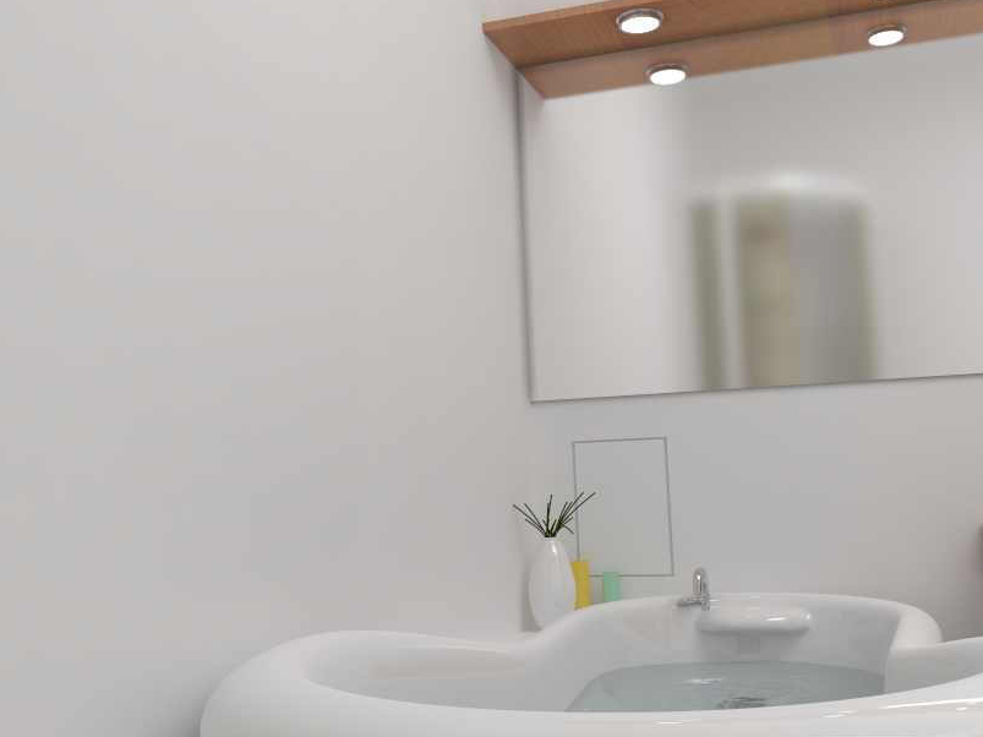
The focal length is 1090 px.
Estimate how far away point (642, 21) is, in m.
2.581
